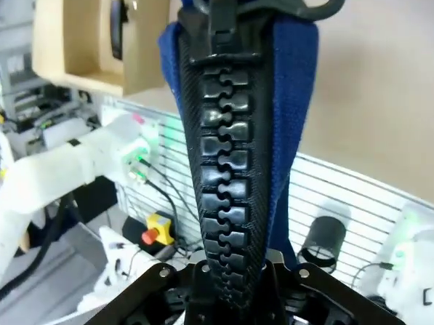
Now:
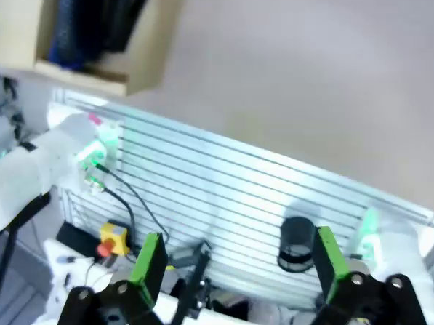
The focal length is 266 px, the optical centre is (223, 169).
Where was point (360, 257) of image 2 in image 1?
[391, 266]
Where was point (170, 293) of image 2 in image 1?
hidden
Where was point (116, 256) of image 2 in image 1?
[162, 245]
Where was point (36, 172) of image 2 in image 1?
[79, 164]
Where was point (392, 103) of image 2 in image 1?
[395, 80]
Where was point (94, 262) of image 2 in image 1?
[140, 248]
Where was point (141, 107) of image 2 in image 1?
[155, 106]
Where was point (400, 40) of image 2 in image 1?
[393, 2]
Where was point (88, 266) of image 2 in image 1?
[134, 252]
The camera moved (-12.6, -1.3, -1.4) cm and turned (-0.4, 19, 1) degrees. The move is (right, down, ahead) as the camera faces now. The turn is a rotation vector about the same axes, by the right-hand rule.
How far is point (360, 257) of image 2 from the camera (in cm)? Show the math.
In image 1: (391, 266)
Lens distortion: too large to triangulate
Estimated depth ≈ 51.7 cm
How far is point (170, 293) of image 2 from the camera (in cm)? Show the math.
In image 1: hidden, so can't triangulate
Estimated depth ≈ 68.4 cm
